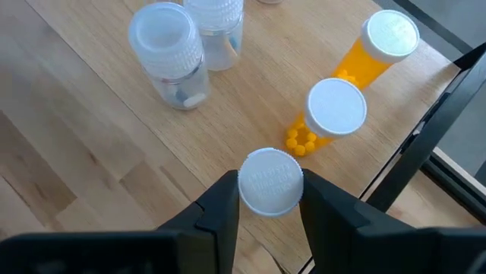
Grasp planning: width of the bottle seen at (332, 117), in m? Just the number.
0.024
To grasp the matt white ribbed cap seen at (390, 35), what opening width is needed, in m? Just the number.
0.025
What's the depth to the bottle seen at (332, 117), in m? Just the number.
0.110
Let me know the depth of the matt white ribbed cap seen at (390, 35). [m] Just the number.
0.115
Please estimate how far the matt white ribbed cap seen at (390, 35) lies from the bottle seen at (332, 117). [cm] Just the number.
5.0
